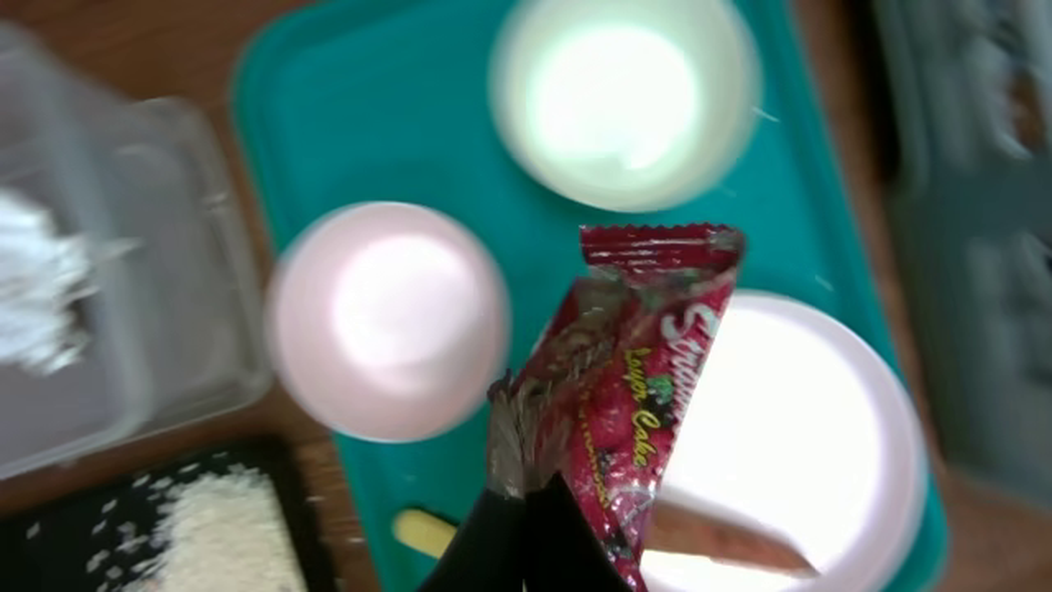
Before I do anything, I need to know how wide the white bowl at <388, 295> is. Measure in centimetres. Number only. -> 12.1
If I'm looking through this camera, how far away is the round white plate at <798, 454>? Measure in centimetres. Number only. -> 29.2
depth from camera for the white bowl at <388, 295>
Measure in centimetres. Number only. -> 30.7
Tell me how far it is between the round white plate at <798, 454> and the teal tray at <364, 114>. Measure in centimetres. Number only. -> 31.2
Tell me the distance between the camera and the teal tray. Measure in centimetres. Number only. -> 31.1
